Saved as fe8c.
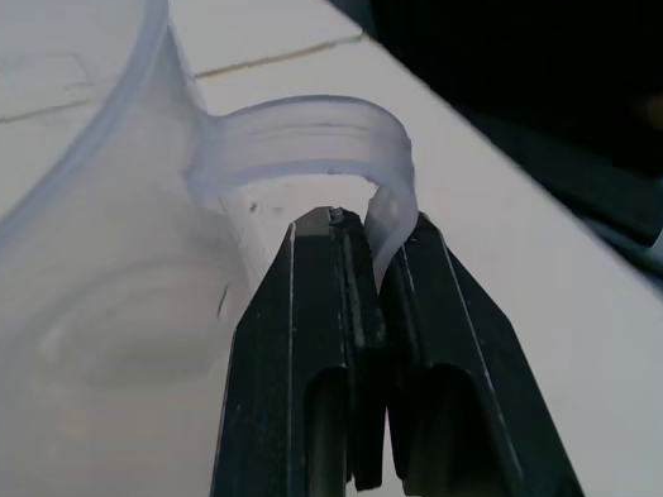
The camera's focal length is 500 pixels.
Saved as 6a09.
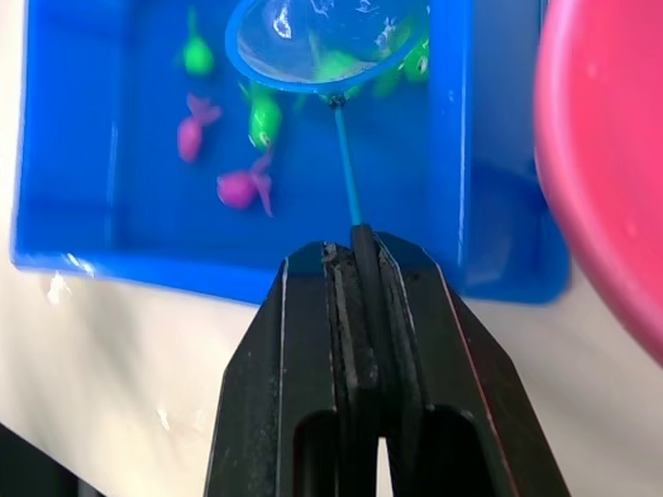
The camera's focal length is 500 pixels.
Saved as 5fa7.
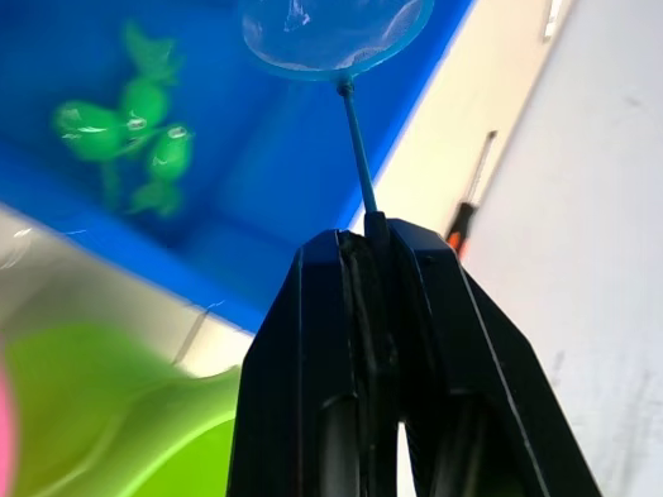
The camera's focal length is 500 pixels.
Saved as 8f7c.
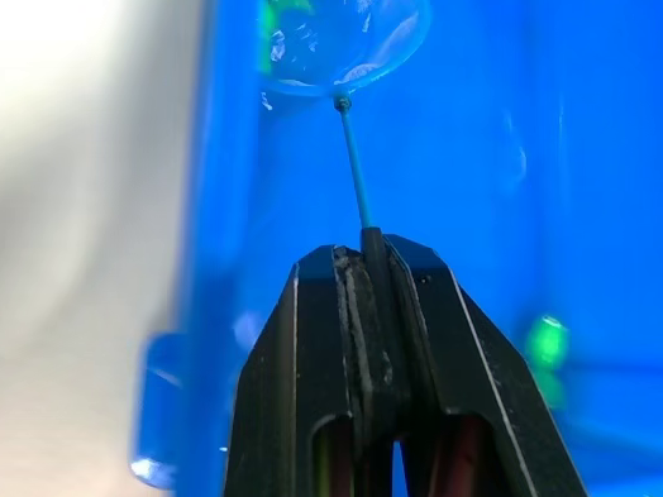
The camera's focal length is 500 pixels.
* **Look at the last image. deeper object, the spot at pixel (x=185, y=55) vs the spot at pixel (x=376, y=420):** the spot at pixel (x=185, y=55)
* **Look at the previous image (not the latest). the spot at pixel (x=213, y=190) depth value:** 21.1 cm
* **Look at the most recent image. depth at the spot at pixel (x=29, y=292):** 15.7 cm
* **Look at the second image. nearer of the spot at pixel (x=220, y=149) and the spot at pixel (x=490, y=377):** the spot at pixel (x=490, y=377)
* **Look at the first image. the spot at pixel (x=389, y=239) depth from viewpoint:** 7.1 cm
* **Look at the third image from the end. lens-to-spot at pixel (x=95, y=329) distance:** 36.9 cm
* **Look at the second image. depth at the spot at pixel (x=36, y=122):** 27.1 cm
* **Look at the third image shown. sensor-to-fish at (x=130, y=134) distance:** 17.2 cm
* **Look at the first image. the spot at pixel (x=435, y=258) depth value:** 6.9 cm
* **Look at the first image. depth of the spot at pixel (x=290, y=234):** 7.5 cm
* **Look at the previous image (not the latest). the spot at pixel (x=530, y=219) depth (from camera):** 55.0 cm
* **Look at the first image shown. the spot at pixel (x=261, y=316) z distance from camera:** 6.4 cm
